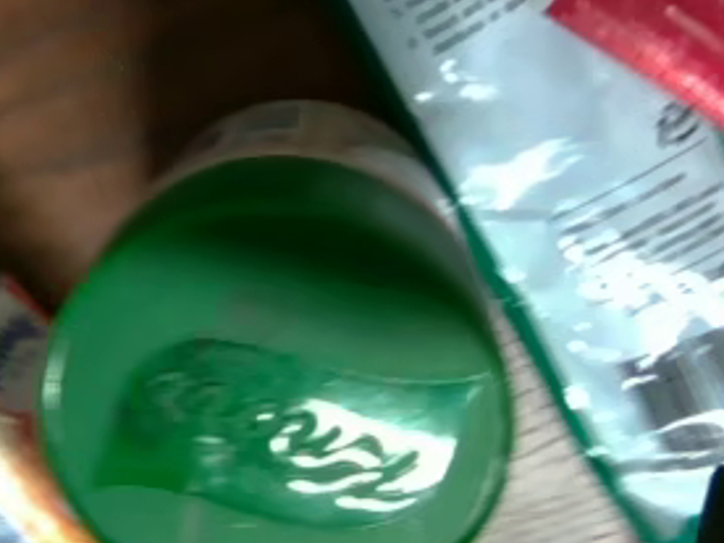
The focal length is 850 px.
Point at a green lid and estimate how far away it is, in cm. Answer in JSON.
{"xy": [276, 418], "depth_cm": 11.1}
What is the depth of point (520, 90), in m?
0.169
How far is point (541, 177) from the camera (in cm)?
17.4
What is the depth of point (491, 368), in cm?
10.7
